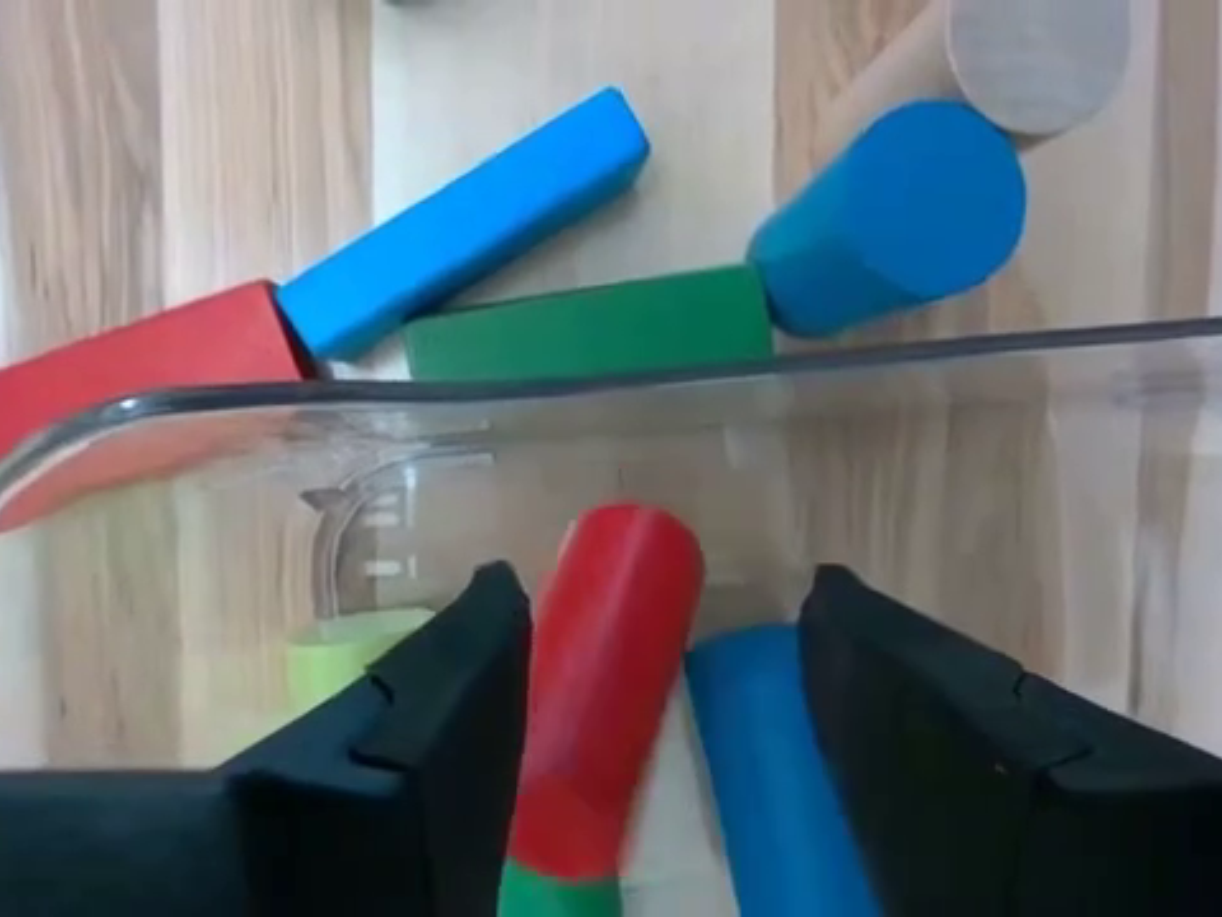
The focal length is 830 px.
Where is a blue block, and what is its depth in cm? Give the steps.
Location: (568, 166)
Edge pixels: (296, 335), (638, 124)
Span in the image = √((638 - 296)² + (335 - 124)²) = 402 px
Actual span ≈ 7.5 cm
Depth = focal length × actual span / span in the image = 830 × 7.5 / 402 = 15.5 cm
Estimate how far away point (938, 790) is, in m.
0.072
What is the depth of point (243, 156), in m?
0.172
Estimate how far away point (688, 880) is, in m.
0.190
